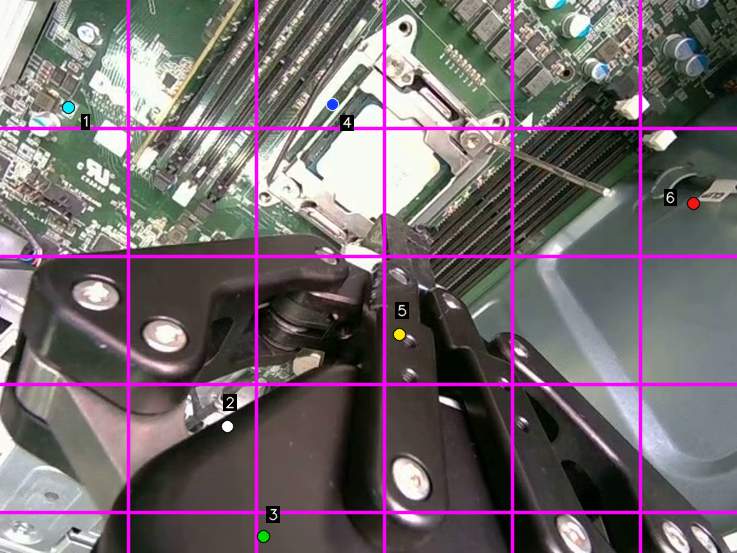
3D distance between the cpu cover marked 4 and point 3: 0.178 m
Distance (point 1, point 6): 0.260 m
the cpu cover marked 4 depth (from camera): 0.200 m
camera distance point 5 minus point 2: 0.028 m
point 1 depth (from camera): 0.199 m
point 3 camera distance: 0.054 m
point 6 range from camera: 0.190 m
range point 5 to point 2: 0.039 m
